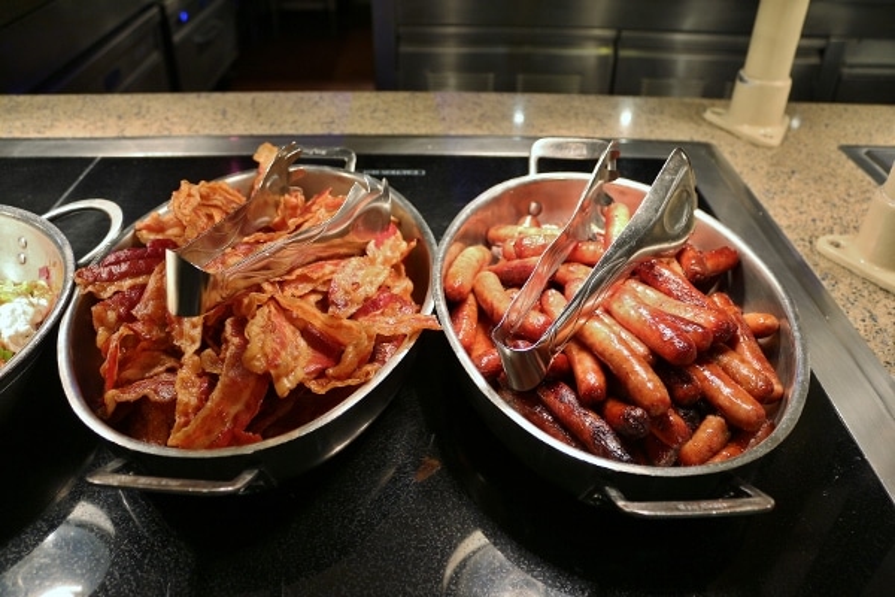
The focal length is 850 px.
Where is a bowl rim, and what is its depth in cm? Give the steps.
Pixel: (591, 458)
Edge pixels: (436, 261), (797, 420)
Size in pixels = √((797 − 436)² + (420 − 261)²) = 394 px
Physical size ≈ 29.5 cm
Distance from the camera = focal length × physical size ÷ size in pixels = 850 × 29.5 ÷ 394 = 63.6 cm
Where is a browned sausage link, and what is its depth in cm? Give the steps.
Pixel: (616, 358)
Edge pixels: (546, 290), (667, 408)
Size in pixels = √((667 − 546)² + (408 − 290)²) = 169 px
Physical size ≈ 12.9 cm
Distance from the camera = focal length × physical size ÷ size in pixels = 850 × 12.9 ÷ 169 = 64.9 cm
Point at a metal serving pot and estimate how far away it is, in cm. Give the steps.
Pixel: (603, 470)
Edge pixels: (492, 187), (746, 512)
Size in pixels = √((746 − 492)² + (512 − 187)²) = 412 px
Physical size ≈ 30.6 cm
Distance from the camera = focal length × physical size ÷ size in pixels = 850 × 30.6 ÷ 412 = 63.1 cm
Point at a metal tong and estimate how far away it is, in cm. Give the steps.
Pixel: (616, 260)
Edge pixels: (503, 364), (688, 158)
Size in pixels = √((688 − 503)² + (364 − 158)²) = 277 px
Physical size ≈ 22.8 cm
Distance from the camera = focal length × physical size ÷ size in pixels = 850 × 22.8 ÷ 277 = 70.0 cm
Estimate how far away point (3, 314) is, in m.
0.758
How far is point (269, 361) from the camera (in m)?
0.639
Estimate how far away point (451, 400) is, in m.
0.761
